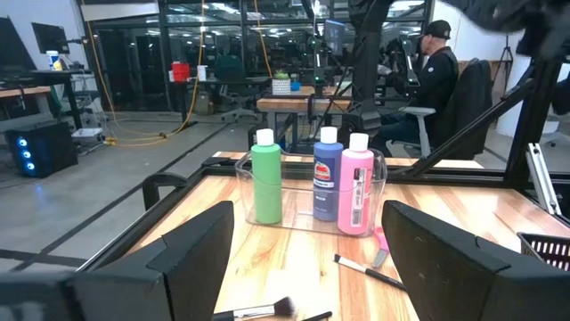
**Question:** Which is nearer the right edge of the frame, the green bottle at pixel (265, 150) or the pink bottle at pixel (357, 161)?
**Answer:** the pink bottle

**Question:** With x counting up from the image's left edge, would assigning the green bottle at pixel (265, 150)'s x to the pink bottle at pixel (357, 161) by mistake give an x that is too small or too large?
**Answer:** too small

